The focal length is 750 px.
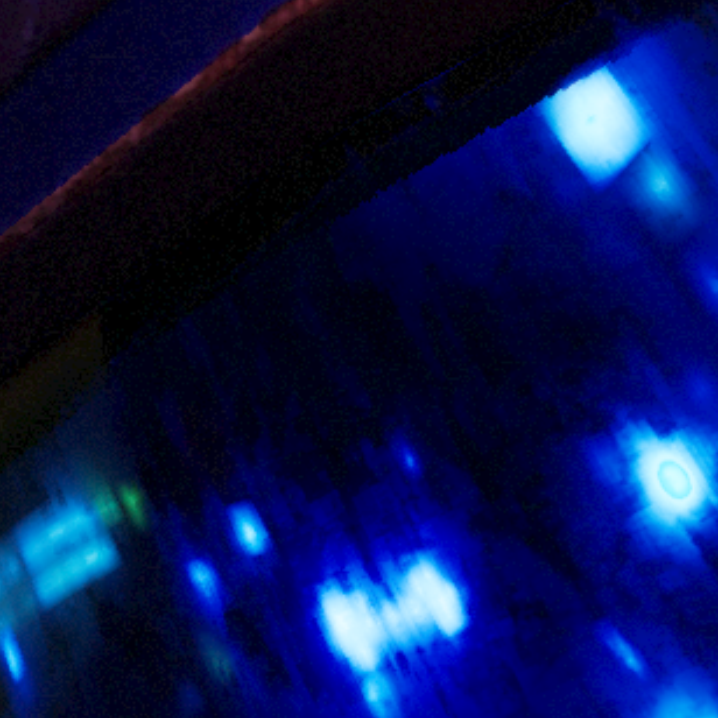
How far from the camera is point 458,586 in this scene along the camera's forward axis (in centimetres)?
80

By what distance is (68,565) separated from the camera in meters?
0.99

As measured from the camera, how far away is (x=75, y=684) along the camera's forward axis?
3.10 ft

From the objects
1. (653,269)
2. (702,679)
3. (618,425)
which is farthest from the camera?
(653,269)

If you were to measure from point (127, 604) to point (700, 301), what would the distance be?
2.58 feet

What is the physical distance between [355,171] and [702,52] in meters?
0.42

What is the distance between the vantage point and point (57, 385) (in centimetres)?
106

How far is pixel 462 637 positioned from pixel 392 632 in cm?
8

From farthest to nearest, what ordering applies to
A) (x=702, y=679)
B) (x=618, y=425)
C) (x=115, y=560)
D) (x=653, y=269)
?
1. (x=115, y=560)
2. (x=653, y=269)
3. (x=618, y=425)
4. (x=702, y=679)

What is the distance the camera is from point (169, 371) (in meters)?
0.99

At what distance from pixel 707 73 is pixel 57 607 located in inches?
41.6

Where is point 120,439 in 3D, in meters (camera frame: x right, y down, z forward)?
(-0.32, 0.11, 0.99)

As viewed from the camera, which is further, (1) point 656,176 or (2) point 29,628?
(2) point 29,628

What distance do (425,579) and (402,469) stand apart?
0.13m

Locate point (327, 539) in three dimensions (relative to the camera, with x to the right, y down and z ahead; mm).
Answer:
(-38, 219, 862)

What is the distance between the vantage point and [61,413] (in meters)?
1.04

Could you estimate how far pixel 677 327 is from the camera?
2.79 ft

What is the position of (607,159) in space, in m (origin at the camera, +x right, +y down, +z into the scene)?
(0.28, -0.22, 0.93)

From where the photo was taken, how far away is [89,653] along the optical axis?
0.95 metres

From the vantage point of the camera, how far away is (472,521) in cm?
82

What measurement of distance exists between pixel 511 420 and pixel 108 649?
23.8 inches

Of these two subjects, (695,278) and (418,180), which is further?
(418,180)

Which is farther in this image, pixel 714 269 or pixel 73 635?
pixel 73 635
